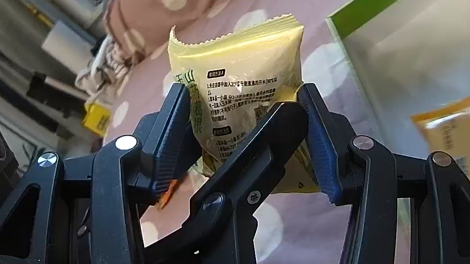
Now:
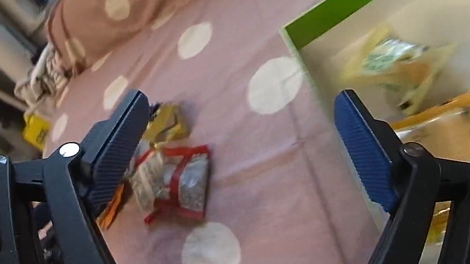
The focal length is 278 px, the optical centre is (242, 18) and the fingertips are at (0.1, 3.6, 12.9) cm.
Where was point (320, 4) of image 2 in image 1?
out of view
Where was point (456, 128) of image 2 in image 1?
out of view
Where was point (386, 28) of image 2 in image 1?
[431, 14]
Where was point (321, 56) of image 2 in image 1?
[368, 42]
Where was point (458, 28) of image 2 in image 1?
out of view
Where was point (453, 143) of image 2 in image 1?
out of view
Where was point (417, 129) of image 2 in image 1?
[447, 120]
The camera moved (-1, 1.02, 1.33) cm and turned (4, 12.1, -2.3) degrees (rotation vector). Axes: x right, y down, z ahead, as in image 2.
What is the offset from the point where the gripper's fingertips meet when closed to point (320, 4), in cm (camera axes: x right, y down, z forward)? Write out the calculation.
Same point in image 1: out of view, so can't triangulate
Depth ≈ 24.3 cm
Right of the camera ≈ 7.0 cm
Down from the camera ≈ -1.2 cm
Offset = (right, down, depth) - fingertips = (7.0, -1.2, 24.3) - (0.1, 3.6, 12.9) = (6.9, -4.8, 11.4) cm
Would the fingertips close on that exact spot? no
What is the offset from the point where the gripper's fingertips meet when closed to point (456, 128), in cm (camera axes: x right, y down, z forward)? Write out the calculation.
Same point in image 1: out of view, so can't triangulate
Depth ≈ 12.2 cm
Right of the camera ≈ 13.0 cm
Down from the camera ≈ 6.7 cm
Offset = (right, down, depth) - fingertips = (13.0, 6.7, 12.2) - (0.1, 3.6, 12.9) = (12.9, 3.1, -0.7) cm
Would the fingertips close on that exact spot? no
